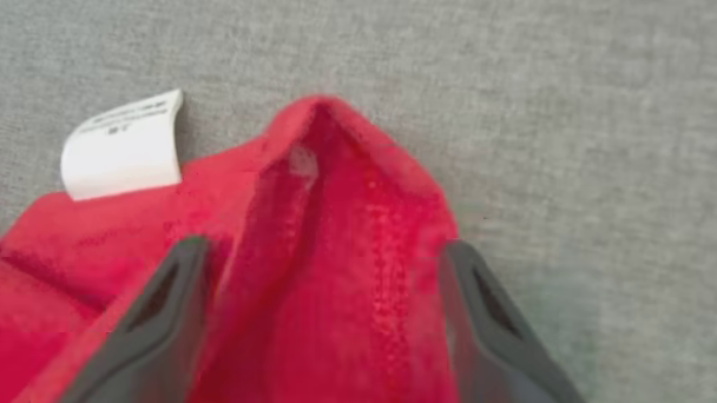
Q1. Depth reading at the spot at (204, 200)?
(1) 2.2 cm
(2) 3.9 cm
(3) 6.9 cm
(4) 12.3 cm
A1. 4

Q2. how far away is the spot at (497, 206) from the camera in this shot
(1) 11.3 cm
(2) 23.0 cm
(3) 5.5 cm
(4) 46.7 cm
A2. 1

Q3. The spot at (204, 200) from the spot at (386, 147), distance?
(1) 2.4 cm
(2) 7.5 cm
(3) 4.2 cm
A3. 3

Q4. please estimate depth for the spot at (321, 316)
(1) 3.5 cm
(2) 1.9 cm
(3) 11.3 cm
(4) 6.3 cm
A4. 3

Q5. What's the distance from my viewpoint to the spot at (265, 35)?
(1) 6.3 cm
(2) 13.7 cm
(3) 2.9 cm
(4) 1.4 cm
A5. 2

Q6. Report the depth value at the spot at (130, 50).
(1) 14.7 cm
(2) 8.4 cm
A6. 1

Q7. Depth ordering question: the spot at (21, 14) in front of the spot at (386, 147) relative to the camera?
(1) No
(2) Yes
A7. 1

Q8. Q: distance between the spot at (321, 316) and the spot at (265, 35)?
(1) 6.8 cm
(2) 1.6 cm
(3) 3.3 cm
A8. 1

